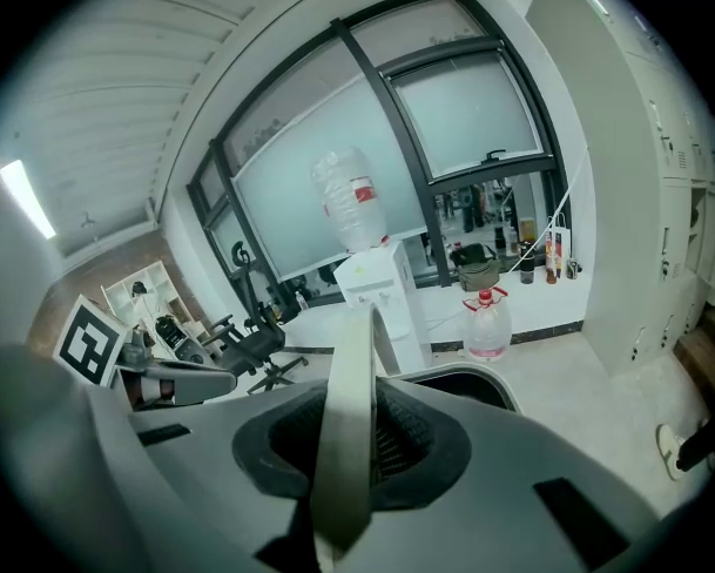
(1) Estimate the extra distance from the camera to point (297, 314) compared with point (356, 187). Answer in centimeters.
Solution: About 119 cm.
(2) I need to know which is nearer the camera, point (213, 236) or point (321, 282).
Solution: Point (321, 282).
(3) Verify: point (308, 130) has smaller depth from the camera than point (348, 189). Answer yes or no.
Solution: No.
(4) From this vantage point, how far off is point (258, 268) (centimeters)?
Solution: About 194 cm.
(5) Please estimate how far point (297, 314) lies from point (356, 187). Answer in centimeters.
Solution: About 153 cm.
